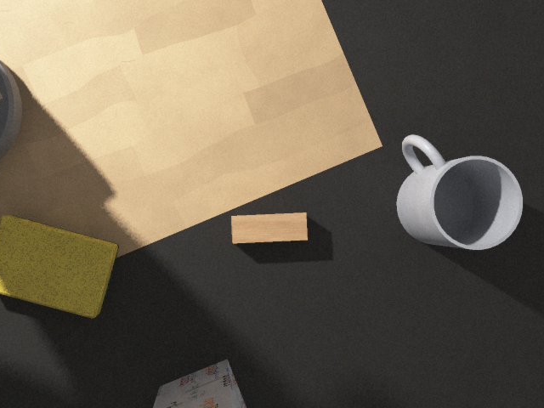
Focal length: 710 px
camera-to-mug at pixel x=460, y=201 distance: 71.3 cm
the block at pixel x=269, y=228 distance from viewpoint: 67.2 cm
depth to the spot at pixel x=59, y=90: 68.6 cm
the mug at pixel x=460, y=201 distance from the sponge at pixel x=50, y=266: 40.3 cm
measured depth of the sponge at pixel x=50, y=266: 65.2 cm
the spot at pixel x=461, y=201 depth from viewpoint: 71.4 cm
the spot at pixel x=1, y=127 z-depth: 64.7 cm
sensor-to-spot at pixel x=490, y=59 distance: 72.2 cm
